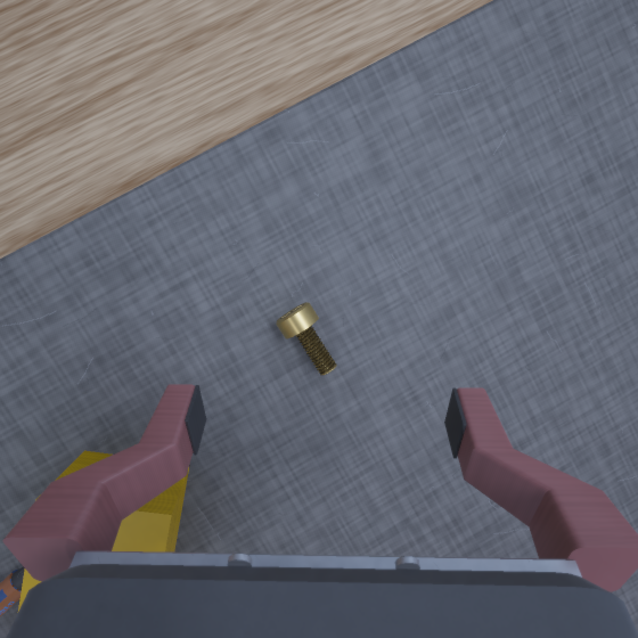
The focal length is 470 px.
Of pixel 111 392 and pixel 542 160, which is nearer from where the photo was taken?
pixel 111 392

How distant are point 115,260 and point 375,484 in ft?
0.677

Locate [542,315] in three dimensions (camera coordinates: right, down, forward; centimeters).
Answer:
(14.4, -0.3, 30.0)

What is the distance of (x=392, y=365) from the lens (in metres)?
0.290

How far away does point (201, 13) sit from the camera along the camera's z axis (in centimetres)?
85.5

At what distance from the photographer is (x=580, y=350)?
0.305 m

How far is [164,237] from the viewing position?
0.266 m

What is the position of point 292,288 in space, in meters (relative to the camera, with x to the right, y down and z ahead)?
(-0.016, -0.018, 0.278)

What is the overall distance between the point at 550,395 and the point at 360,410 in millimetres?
127

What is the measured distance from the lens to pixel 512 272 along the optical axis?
0.295 m

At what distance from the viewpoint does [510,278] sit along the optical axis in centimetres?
29.5

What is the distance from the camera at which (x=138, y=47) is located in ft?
2.776

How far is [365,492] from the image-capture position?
0.968ft

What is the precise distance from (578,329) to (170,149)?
787mm

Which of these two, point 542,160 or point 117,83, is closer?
point 542,160

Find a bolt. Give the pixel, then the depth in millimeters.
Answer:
(307,335), 265 millimeters

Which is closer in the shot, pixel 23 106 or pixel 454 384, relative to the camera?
pixel 454 384

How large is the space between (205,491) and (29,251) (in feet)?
0.558
